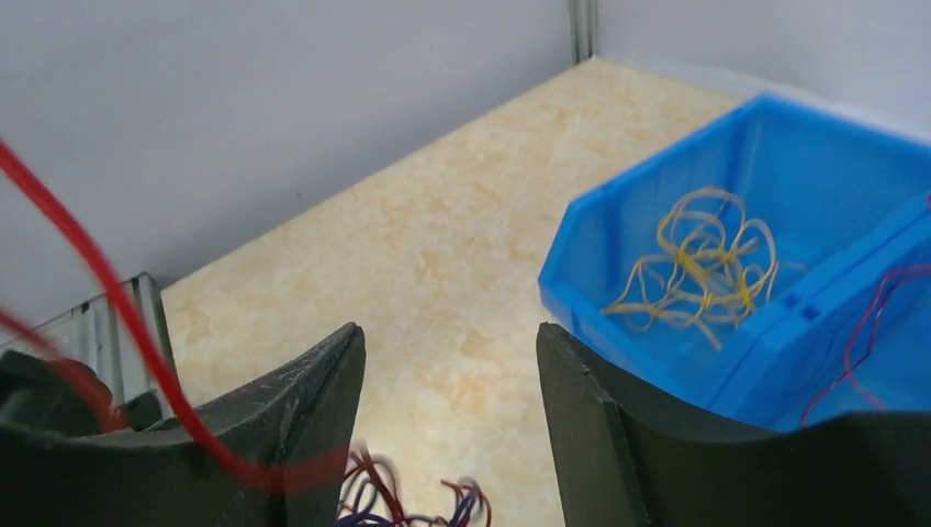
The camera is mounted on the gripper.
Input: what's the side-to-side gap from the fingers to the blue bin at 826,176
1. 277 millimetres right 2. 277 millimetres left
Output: 1
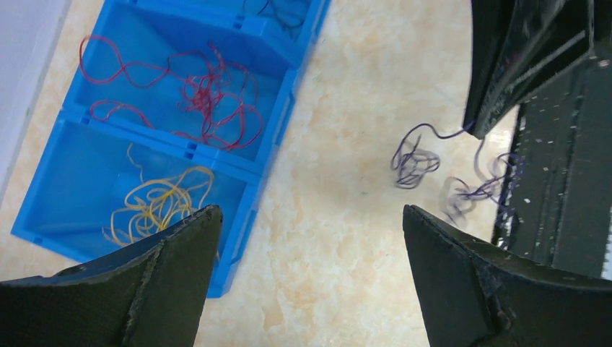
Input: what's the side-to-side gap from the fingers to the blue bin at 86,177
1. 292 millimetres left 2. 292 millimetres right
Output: 1
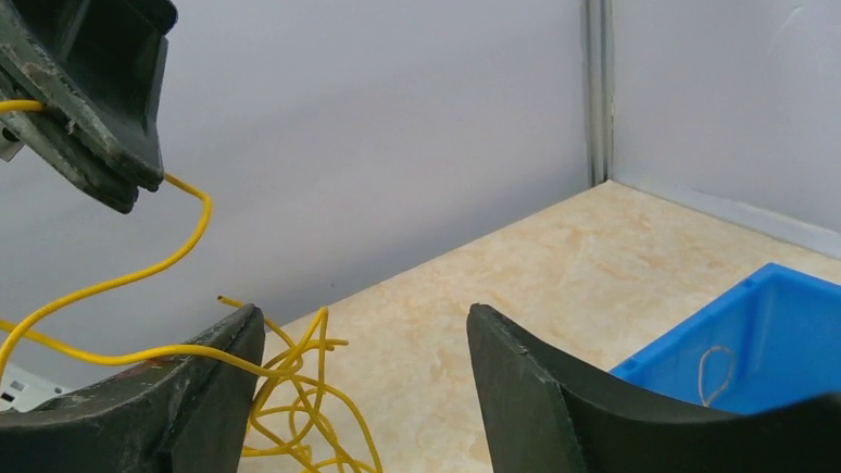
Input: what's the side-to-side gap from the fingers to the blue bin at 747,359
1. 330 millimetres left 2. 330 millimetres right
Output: 2
